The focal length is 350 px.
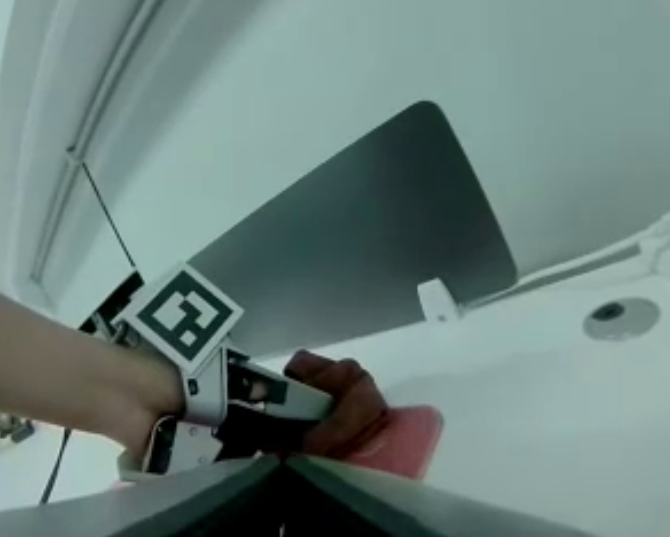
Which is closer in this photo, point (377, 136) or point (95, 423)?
point (95, 423)

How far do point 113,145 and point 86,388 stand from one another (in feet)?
4.189

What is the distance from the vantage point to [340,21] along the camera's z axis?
0.618 metres

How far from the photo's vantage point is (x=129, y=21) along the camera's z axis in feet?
2.780

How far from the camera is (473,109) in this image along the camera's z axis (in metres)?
0.576

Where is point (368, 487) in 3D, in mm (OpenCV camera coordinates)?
(10, 58, 84)

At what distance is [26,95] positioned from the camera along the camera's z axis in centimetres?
98.3

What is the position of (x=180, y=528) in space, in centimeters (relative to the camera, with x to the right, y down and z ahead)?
(-3.1, 5.5, 5.8)

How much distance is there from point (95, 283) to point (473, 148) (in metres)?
1.891

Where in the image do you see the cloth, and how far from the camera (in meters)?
(333, 384), 0.300 meters

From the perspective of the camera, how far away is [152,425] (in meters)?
0.215

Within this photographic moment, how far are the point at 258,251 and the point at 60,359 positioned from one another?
0.385m

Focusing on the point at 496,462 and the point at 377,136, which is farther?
the point at 377,136

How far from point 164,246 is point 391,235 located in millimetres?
1008

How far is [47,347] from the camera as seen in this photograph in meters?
0.175

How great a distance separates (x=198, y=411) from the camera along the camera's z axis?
213mm

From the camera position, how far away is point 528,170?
57.2 centimetres
